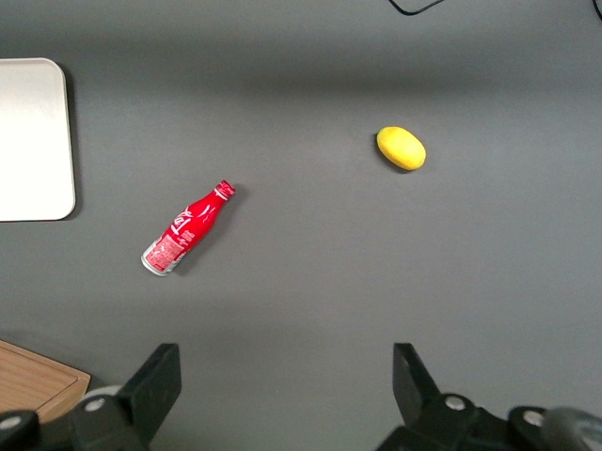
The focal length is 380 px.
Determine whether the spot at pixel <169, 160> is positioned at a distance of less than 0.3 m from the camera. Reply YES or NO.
NO.
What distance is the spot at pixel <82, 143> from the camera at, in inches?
23 in.
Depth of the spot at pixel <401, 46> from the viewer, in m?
0.56 m.
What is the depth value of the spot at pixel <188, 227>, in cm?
54 cm.
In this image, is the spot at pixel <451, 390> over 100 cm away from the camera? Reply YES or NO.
NO.
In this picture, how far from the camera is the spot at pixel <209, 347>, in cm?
62 cm.
